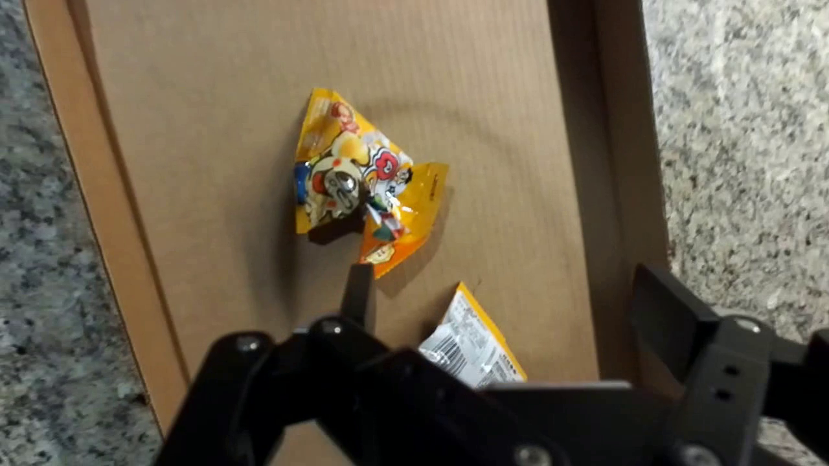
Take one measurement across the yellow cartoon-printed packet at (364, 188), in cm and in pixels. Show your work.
Actual size ≈ 8.9 cm
Endpoints: (296, 151), (432, 226)
Size in pixels = sqrt((432 - 296)^2 + (226 - 151)^2) = 155 px
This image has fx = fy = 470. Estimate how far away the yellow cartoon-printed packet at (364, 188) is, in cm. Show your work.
Distance = focal length * actual size / size in pixels = 470 * 8.9 / 155 = 27.0 cm
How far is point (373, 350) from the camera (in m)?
0.104
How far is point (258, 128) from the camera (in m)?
0.277
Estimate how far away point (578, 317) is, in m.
0.357
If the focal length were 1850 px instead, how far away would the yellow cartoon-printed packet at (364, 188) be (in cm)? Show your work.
Distance = focal length * actual size / size in pixels = 1850 * 8.9 / 155 = 106.2 cm
